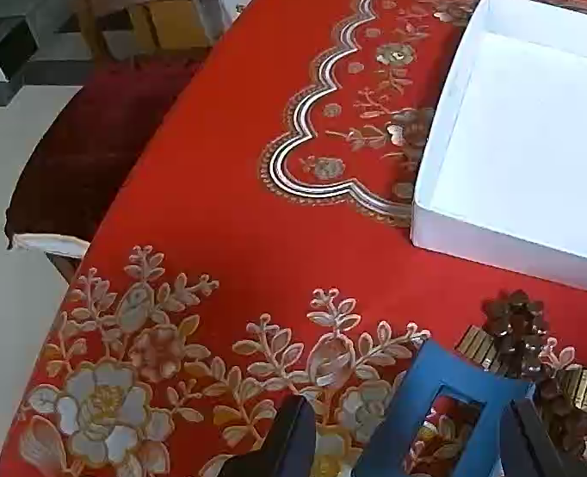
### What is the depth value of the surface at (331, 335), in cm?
23.3 centimeters.

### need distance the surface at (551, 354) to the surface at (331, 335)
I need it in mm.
100 millimeters.

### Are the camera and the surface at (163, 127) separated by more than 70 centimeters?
No.

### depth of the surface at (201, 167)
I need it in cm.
30.5 centimeters.

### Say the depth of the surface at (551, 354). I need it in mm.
211 millimeters.

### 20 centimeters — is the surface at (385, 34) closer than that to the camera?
No.

